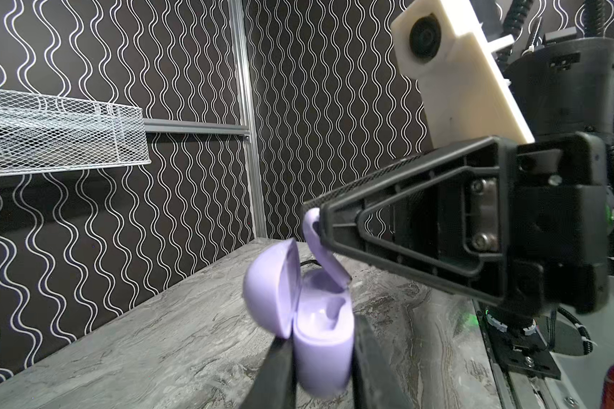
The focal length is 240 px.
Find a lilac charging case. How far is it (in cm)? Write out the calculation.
Location: (300, 306)
Opposite edges: (265, 329), (348, 290)
Span in pixels = sqrt((348 - 265)**2 + (329 - 290)**2) = 92 px
Actual span ~ 3.1 cm
Depth = focal length * actual span / span in pixels = 240 * 3.1 / 92 = 8.1 cm
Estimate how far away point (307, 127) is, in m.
0.845
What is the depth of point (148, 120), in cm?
61.0
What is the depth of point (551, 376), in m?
0.330
